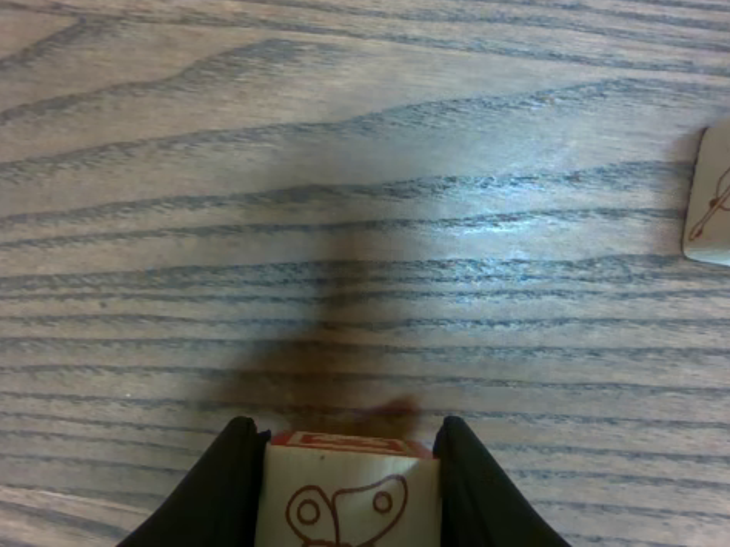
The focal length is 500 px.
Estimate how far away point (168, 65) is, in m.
0.122
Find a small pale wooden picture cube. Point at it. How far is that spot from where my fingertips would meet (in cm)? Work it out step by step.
Where the fingertips would meet: at (328, 447), depth ≈ 9.5 cm
Small pale wooden picture cube: at (351, 486), depth ≈ 7.8 cm
Forward = object depth - fingertip depth = 7.8 - 9.5 = -1.7 cm
Right of the fingertips ≈ 0.4 cm
Down from the fingertips ≈ 0.0 cm
Straight-line distance = √(forward² + right² + down²) = √((-1.7)² + 0.4² + 0.0²) = 1.7 cm
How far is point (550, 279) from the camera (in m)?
0.115
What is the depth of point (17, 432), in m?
0.127
